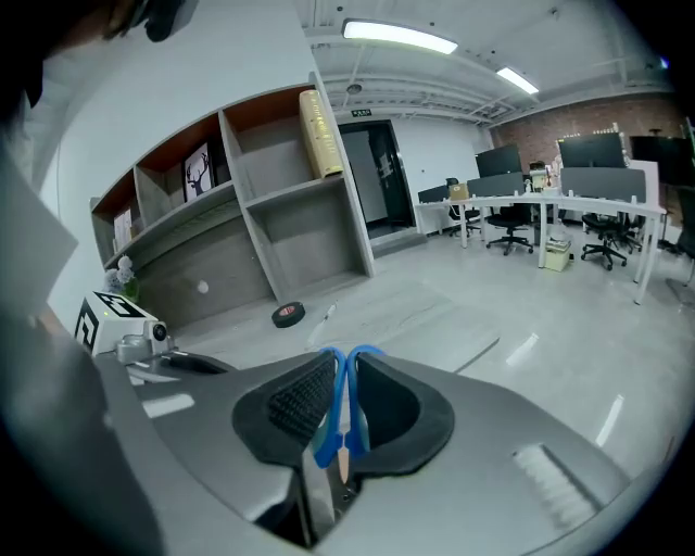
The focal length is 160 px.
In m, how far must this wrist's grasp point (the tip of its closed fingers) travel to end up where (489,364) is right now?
0.164

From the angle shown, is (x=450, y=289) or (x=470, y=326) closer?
(x=470, y=326)

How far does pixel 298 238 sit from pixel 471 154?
4.856 meters

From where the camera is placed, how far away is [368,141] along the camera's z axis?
3.162 meters

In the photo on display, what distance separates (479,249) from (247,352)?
287.4 centimetres

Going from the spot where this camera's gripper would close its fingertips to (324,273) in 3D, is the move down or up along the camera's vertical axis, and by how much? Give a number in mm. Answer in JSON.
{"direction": "up", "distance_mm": 47}

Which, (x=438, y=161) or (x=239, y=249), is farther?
(x=438, y=161)

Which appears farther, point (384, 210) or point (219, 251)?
point (384, 210)

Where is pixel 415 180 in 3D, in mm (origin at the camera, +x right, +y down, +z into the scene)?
(1412, -1879, 3032)

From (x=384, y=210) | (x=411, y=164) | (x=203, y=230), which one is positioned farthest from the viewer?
(x=384, y=210)

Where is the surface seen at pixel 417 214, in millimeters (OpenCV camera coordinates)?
(1454, -1176, 3166)

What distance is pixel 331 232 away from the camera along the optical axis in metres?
0.495

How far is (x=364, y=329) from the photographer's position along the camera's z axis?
25.0cm

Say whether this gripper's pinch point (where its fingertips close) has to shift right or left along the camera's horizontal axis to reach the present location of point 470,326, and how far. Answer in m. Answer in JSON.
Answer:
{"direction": "right", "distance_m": 0.173}

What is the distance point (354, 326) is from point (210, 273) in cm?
49.0

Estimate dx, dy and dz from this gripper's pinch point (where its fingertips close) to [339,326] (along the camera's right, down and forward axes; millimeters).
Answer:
(-7, 43, 168)

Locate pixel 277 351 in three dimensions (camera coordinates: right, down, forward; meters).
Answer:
(-0.118, 0.135, 0.248)

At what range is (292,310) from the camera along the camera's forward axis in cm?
33.2

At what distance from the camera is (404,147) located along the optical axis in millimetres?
2813

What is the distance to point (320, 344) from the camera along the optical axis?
24.1 centimetres

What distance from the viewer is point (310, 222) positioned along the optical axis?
472 mm

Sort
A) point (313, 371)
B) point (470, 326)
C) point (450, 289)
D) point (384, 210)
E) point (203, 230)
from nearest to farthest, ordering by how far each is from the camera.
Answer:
point (313, 371), point (470, 326), point (203, 230), point (450, 289), point (384, 210)

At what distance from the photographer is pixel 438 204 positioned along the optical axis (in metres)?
2.577

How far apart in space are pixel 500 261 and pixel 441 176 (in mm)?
2453

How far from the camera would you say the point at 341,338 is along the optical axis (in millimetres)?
244

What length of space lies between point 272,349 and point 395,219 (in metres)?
3.820

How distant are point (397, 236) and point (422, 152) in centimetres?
192.8
